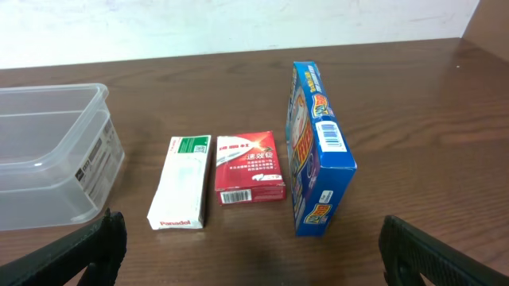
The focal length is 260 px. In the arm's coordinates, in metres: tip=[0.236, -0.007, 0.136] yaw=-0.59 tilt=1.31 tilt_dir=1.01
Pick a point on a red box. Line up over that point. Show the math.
Red box: pixel (248, 168)
Spot straight below the gripper: below the image
Gap right in the image: about -0.013 m
Gap up in the image: about 0.142 m
Image right, in the arm's axes = (cos(yaw), sin(yaw)) = (cos(-0.59), sin(-0.59)) = (0.831, -0.556)
Image up, in the arm's axes = (-sin(yaw), cos(yaw)) = (0.556, 0.831)
Move = gap right * image right + gap up * image up = -0.013 * (0.831, -0.556) + 0.142 * (0.556, 0.831) = (0.068, 0.125) m
New position = tip + move = (0.236, -0.007) + (0.068, 0.125) = (0.304, 0.118) m
Distance to move = sqrt(0.068^2 + 0.125^2) = 0.142 m
Lined up to begin with (within 0.02 m)? 0.142 >= 0.02, so no
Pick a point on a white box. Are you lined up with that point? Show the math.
White box: pixel (184, 191)
Spot straight below the gripper: below the image
Gap right in the image: about -0.080 m
Gap up in the image: about 0.120 m
Image right, in the arm's axes = (cos(yaw), sin(yaw)) = (cos(-0.59), sin(-0.59)) = (0.831, -0.556)
Image up, in the arm's axes = (-sin(yaw), cos(yaw)) = (0.556, 0.831)
Move = gap right * image right + gap up * image up = -0.080 * (0.831, -0.556) + 0.120 * (0.556, 0.831) = (0.000, 0.144) m
New position = tip + move = (0.236, -0.007) + (0.000, 0.144) = (0.236, 0.137) m
Distance to move = sqrt(0.000^2 + 0.144^2) = 0.144 m
Lined up (within 0.02 m)? 0.144 >= 0.02, so no
